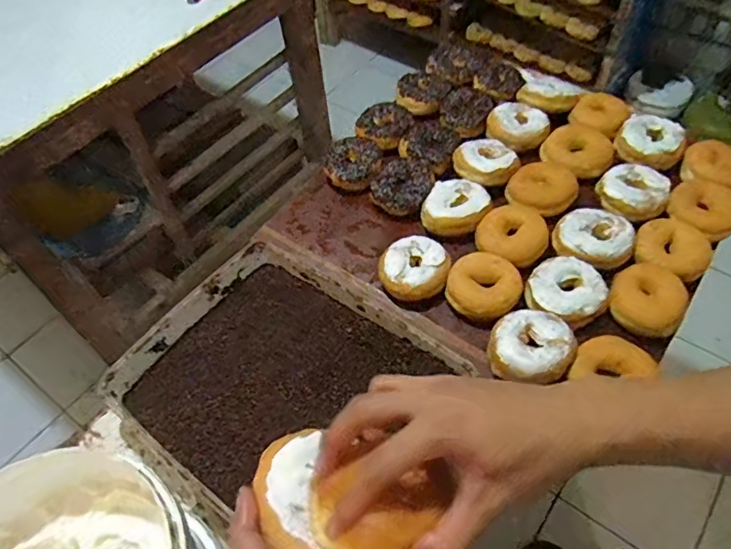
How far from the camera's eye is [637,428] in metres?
0.308

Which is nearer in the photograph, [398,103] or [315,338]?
[315,338]

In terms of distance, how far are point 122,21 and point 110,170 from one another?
0.751 metres

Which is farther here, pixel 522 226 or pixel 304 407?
pixel 522 226

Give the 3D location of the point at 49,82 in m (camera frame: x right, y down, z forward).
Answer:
(-1.073, -0.652, 1.867)

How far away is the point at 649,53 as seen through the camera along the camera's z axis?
78.03 inches

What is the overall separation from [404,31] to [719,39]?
1.237m

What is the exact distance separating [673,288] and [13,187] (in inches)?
54.31

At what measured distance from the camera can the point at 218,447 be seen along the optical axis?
63.2cm

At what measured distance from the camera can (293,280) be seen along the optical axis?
75.7 centimetres

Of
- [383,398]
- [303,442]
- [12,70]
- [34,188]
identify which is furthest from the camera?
[12,70]

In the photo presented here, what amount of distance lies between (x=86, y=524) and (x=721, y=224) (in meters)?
0.861

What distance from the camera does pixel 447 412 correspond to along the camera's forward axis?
12.43 inches

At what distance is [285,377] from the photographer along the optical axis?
27.15 inches

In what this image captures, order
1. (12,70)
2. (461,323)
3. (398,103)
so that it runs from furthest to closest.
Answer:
(12,70)
(398,103)
(461,323)

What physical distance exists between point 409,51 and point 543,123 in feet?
6.134

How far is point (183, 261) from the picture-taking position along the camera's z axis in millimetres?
1640

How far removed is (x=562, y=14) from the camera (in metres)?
1.906

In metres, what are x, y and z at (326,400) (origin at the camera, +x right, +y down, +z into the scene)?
(-0.047, 0.153, 0.667)

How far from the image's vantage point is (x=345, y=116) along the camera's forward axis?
8.545ft

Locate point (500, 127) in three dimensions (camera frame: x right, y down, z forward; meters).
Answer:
(0.225, -0.246, 0.918)

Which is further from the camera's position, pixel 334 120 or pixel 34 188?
pixel 334 120

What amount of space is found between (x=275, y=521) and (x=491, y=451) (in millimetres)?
137
